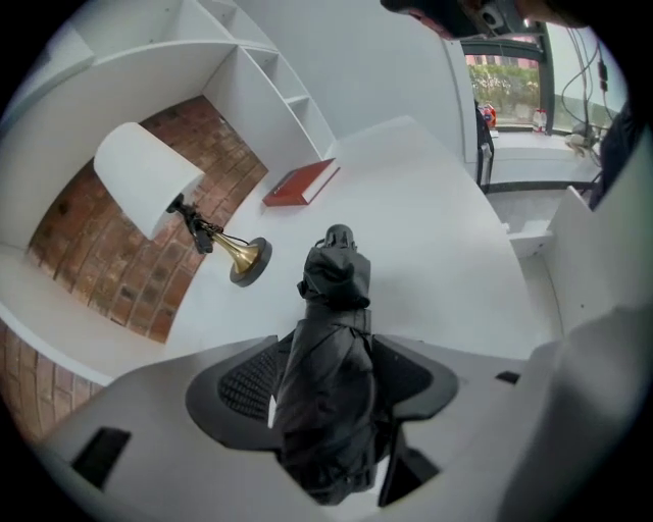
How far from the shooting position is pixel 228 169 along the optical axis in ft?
1.62

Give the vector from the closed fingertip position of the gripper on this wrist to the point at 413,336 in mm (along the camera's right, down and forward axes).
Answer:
(84, 26, 24)

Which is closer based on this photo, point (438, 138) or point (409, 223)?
point (409, 223)

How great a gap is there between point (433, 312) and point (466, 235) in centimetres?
11.5

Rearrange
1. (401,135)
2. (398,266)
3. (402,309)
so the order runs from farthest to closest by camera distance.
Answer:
1. (401,135)
2. (398,266)
3. (402,309)

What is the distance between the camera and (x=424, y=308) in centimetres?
14.4

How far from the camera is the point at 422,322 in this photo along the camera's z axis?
0.14 metres

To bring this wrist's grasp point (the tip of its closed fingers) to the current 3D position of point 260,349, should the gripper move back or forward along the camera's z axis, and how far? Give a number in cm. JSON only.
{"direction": "back", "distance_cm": 2.7}

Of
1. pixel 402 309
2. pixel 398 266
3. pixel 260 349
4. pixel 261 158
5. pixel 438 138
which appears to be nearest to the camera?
pixel 260 349

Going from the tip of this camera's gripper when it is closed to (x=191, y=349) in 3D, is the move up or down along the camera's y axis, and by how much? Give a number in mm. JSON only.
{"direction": "down", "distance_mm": 171}

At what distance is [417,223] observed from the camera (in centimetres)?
20.4

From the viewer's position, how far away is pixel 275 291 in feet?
0.88

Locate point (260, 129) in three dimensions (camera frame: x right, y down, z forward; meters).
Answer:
(-0.226, -0.463, 0.429)

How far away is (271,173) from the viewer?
58.2cm

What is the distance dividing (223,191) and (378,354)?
0.65m

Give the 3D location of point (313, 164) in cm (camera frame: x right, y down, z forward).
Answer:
(-3.4, -31.5, 46.2)

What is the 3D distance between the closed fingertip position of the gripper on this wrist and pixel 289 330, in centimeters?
12.5

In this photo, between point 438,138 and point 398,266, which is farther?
point 438,138

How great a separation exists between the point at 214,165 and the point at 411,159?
0.64 meters

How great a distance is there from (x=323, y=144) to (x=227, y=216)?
0.58 metres

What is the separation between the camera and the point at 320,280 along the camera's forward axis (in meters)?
0.10

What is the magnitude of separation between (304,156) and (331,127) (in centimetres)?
35.3

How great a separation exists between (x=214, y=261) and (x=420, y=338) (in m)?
0.48

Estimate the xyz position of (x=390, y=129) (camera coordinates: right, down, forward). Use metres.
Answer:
(0.257, -0.503, 0.464)

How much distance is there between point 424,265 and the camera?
16.8 centimetres

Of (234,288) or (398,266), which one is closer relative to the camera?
(398,266)

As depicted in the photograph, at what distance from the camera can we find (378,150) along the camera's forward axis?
1.307 ft
